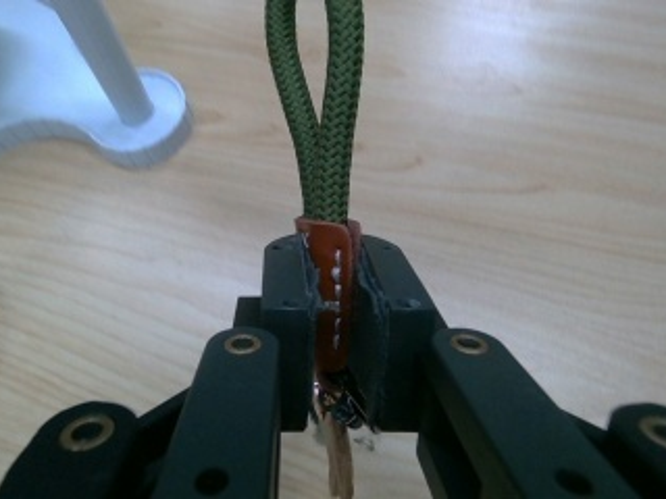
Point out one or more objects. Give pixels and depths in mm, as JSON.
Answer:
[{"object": "green strap", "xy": [327, 119], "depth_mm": 91}]

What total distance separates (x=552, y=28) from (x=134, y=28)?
268mm

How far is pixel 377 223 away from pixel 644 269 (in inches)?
5.03

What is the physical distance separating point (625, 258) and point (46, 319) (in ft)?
0.934

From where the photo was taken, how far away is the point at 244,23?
291 mm

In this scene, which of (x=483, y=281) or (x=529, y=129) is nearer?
(x=483, y=281)

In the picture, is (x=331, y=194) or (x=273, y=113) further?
(x=273, y=113)

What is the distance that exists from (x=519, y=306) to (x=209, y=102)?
20.3 centimetres

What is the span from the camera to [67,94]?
24.9 cm

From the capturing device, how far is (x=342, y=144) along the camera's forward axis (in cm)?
9.2

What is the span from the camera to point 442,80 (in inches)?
10.78

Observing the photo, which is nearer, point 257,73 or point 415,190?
point 415,190

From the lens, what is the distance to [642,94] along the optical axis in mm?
271

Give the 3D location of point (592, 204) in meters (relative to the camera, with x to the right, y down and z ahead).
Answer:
(0.131, -0.023, 0.243)

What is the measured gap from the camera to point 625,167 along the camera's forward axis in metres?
0.252

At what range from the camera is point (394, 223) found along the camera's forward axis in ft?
0.774

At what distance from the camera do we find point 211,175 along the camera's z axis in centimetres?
24.5

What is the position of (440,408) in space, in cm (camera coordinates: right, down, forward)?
(1.7, 2.6, 7.6)
